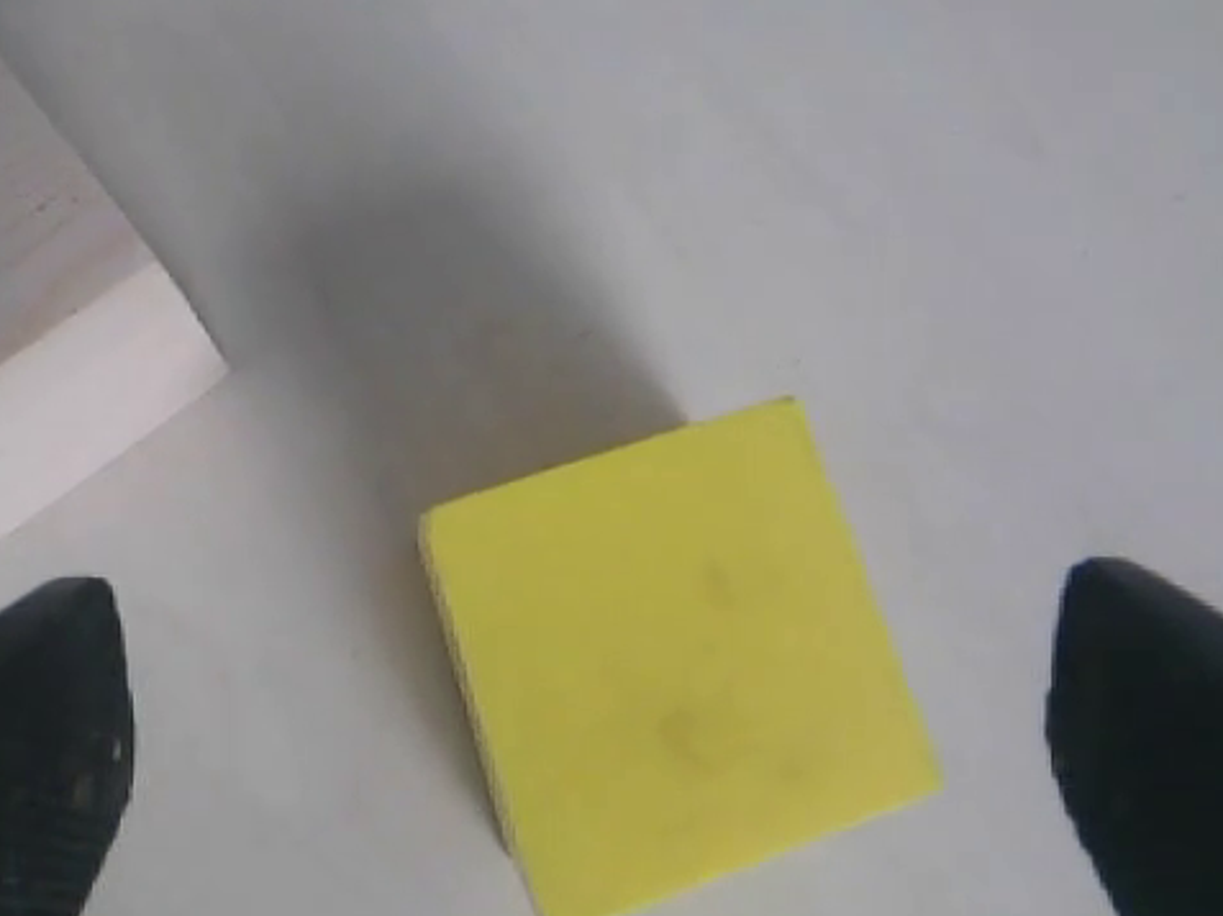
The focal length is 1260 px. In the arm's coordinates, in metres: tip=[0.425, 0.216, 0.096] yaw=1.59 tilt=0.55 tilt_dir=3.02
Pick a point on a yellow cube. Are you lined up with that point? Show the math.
Yellow cube: at (690, 704)
Where the gripper would land: (537, 625)
Offset right in the picture ≈ 0.022 m
Offset up in the picture ≈ -0.010 m
Picture right, in the arm's axes = (cos(yaw), sin(yaw)) = (cos(1.59), sin(1.59)) = (-0.019, 1.000)
Picture up, in the arm's axes = (-sin(yaw), cos(yaw)) = (-1.000, -0.019)
Move = offset right × picture right + offset up × picture up = 0.022 × (-0.019, 1.000) + (-0.010) × (-1.000, -0.019) = (0.010, 0.022) m
Target = tip + move = (0.425, 0.216) + (0.010, 0.022) = (0.435, 0.238) m
Length of the move = √(0.010² + 0.022²) = 0.024 m
Lined up (within 0.02 m)? 0.024 ≥ 0.02, so no
